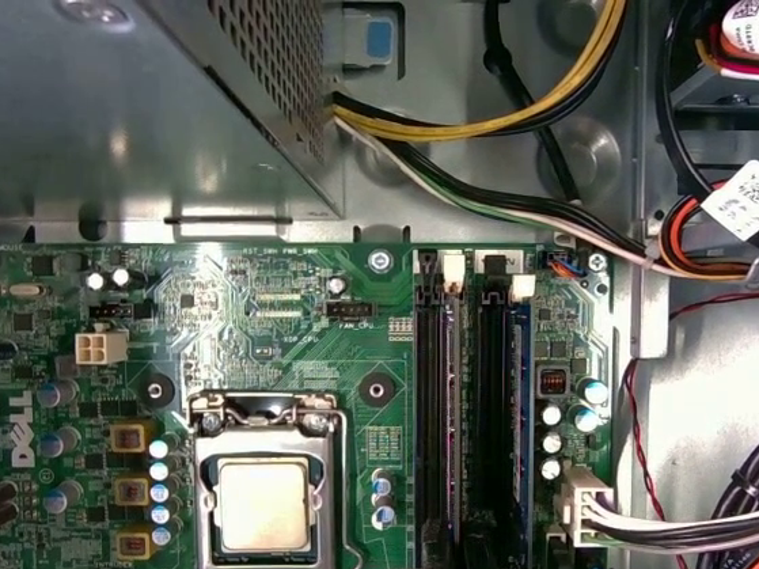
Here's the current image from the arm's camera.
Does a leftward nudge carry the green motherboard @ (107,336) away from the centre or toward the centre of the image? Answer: away from the centre
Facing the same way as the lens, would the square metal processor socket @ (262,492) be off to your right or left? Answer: left
